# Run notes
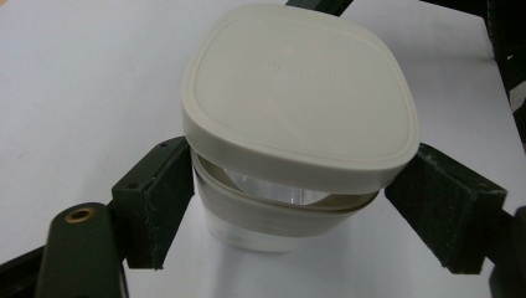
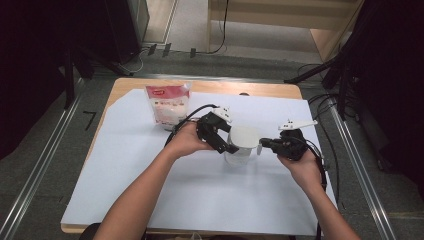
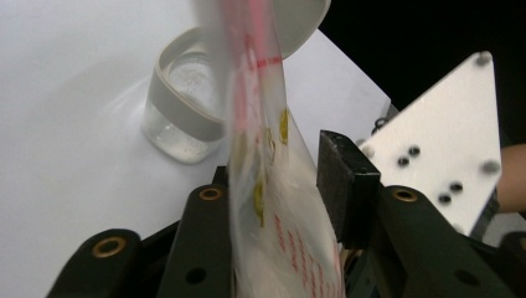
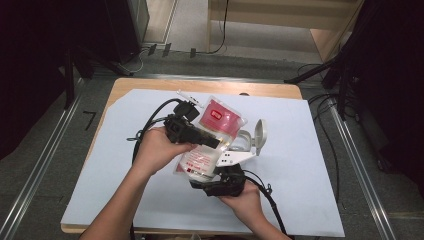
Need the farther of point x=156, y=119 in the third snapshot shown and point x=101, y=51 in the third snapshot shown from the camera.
Point x=101, y=51 in the third snapshot shown
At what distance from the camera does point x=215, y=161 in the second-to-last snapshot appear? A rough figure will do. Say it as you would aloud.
Two hundred eighty-six millimetres
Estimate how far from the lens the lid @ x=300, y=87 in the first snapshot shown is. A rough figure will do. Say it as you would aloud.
Eighty-one millimetres
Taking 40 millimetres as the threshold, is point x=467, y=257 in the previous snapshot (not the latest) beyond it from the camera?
Yep
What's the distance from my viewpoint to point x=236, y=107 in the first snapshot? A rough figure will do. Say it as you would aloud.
Seventy-four millimetres
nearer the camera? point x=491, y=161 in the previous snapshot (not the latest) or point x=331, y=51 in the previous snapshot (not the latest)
Point x=491, y=161 in the previous snapshot (not the latest)
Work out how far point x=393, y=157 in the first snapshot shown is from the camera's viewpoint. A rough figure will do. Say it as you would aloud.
Seventy-three millimetres
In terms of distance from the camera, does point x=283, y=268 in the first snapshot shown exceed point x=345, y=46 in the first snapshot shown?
Yep
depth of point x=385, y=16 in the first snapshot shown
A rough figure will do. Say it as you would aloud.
Three hundred twelve millimetres
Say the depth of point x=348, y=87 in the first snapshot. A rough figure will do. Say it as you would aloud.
Eighty-three millimetres
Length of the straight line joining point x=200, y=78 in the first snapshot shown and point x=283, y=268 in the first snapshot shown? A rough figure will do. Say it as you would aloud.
One hundred forty-one millimetres
